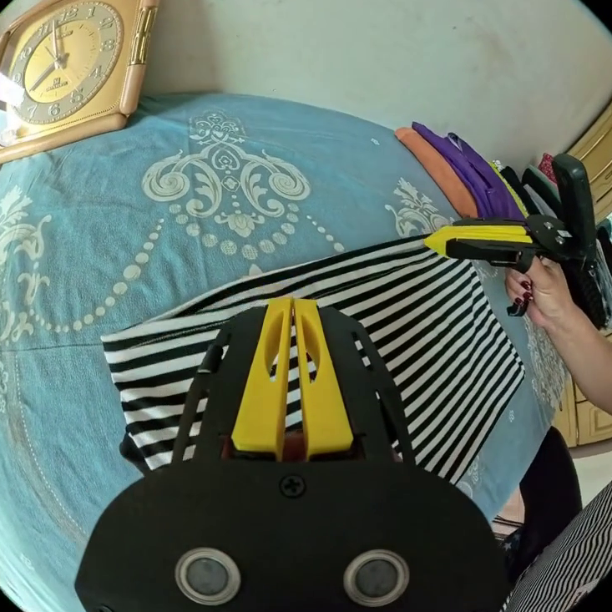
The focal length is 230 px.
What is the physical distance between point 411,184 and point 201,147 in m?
0.572

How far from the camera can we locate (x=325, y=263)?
352 millimetres

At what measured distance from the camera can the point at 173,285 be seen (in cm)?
27.6

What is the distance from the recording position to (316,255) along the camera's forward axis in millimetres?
376

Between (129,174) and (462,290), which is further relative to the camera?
(462,290)

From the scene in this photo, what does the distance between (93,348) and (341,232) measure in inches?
16.83

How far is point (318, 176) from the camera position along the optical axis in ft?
1.514

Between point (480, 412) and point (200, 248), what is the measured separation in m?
0.569

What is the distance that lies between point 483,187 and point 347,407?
2.789 feet

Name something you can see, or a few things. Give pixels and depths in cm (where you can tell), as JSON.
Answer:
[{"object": "pale wall", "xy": [391, 10]}, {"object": "blue patterned bedcover", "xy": [98, 235], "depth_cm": 25.5}]

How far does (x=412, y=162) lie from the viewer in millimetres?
680

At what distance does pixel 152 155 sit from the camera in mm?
339

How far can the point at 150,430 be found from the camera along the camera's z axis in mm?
180

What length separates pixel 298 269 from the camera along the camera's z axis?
1.093 ft

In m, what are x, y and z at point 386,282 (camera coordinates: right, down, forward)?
(0.135, -0.039, 0.381)

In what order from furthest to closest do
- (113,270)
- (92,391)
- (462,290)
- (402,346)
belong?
1. (462,290)
2. (402,346)
3. (113,270)
4. (92,391)

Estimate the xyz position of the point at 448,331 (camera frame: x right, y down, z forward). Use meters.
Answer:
(0.273, 0.048, 0.399)

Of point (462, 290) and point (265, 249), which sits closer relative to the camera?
point (265, 249)
